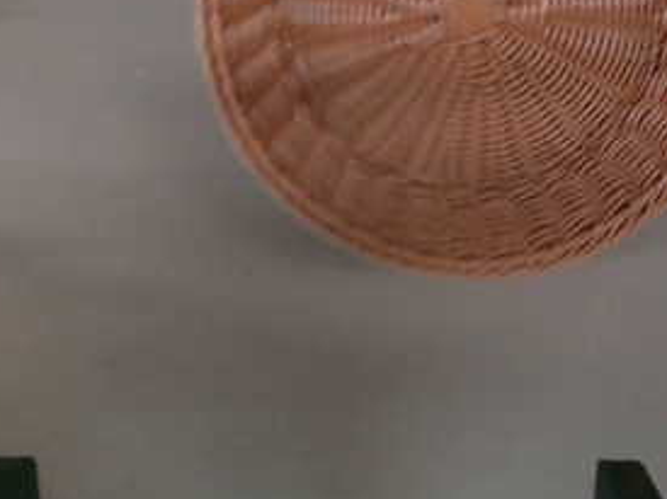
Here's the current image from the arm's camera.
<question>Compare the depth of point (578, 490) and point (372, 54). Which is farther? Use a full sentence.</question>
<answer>Looking at point (578, 490) and point (372, 54), the one further back is point (578, 490).</answer>
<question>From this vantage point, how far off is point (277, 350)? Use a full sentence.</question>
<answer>Point (277, 350) has a depth from the camera of 63.3 centimetres.</answer>
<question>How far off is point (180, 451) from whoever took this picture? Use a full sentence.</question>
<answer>In this image, the depth of point (180, 451) is roughly 67.4 centimetres.</answer>
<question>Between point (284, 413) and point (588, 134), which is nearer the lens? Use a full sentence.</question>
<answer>Of the two, point (588, 134) and point (284, 413), the one nearest the camera is point (588, 134).</answer>
